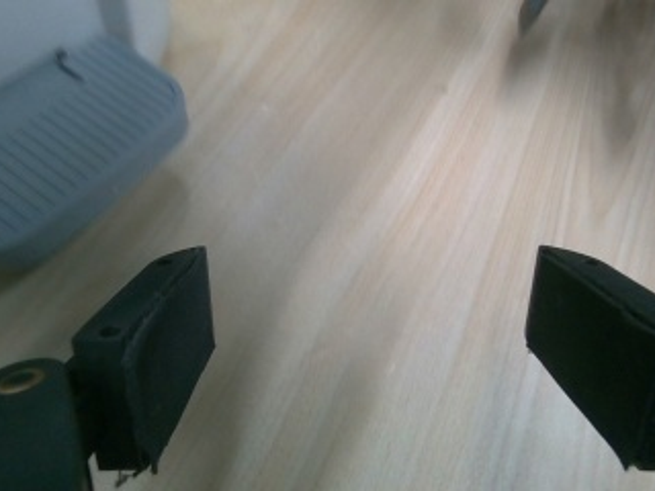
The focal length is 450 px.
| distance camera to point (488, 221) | 16.5 cm |
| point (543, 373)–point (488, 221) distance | 5.6 cm |
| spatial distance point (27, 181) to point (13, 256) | 1.8 cm |
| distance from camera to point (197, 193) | 14.7 cm |
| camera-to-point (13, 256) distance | 10.0 cm |
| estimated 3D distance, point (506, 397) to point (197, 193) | 11.8 cm |
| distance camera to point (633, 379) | 7.0 cm |
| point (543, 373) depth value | 14.3 cm |
